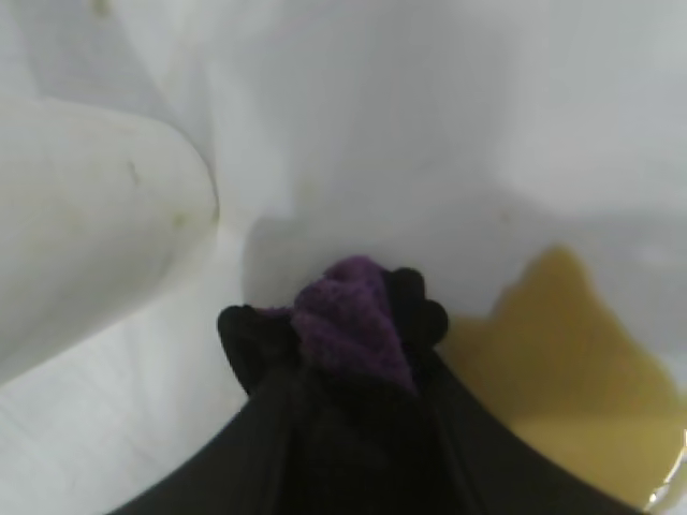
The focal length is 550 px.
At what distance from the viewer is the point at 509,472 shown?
72 millimetres

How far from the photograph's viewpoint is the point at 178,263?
13.1 centimetres

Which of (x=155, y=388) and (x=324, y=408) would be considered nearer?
(x=324, y=408)

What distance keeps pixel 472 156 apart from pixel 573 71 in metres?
0.025

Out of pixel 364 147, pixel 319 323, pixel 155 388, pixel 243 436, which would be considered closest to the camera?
pixel 243 436

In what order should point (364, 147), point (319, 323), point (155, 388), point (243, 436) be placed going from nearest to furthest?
1. point (243, 436)
2. point (319, 323)
3. point (364, 147)
4. point (155, 388)

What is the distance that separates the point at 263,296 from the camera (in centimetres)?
13.9

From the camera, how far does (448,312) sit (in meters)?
0.123

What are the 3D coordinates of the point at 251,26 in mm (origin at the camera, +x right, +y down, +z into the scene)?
(-22, -51, 130)

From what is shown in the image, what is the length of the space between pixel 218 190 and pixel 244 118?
0.064 feet

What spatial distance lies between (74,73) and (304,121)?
0.068m

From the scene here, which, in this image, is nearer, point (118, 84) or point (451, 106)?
point (451, 106)

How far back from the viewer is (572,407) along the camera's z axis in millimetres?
117

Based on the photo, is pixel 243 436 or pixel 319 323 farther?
pixel 319 323

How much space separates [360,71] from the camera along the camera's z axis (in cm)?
12.2

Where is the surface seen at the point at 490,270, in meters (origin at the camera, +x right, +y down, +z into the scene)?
(0.031, 0.006, 0.119)

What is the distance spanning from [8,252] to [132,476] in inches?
4.14

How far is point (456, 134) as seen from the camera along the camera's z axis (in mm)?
117

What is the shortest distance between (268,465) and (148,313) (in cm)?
8.9

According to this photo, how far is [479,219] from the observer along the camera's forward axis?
4.65 inches

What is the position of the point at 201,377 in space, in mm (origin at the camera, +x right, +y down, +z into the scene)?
(-39, 36, 149)

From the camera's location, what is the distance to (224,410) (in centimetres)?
14.8

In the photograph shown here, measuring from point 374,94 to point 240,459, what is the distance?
8.1cm
